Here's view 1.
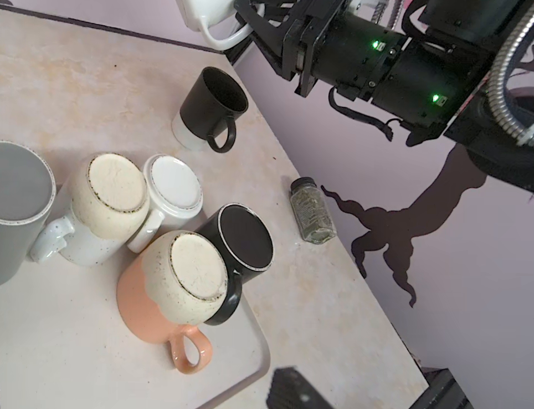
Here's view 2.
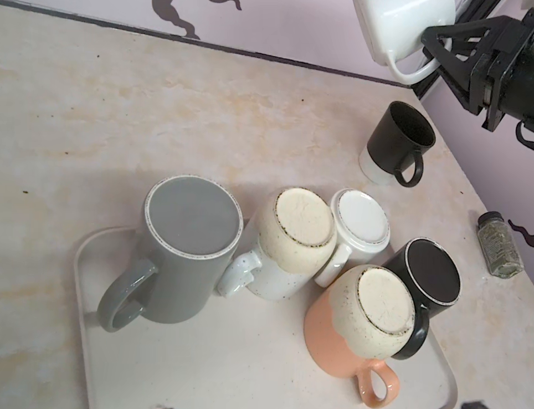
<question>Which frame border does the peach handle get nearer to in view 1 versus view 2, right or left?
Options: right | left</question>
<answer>left</answer>
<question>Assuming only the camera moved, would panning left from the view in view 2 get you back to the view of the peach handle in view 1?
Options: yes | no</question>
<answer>no</answer>
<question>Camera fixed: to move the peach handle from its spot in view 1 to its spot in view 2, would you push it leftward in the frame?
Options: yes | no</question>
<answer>no</answer>
